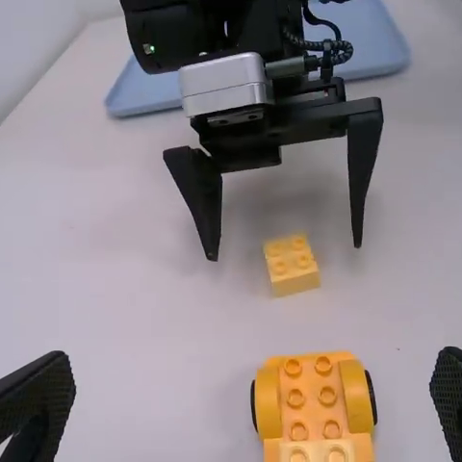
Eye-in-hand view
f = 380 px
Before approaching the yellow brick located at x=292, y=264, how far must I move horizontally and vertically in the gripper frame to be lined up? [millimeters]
right 26 mm, down 56 mm
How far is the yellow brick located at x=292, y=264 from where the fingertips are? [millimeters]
roughly 159 mm
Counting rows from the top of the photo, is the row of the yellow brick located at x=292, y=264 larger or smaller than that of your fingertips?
smaller
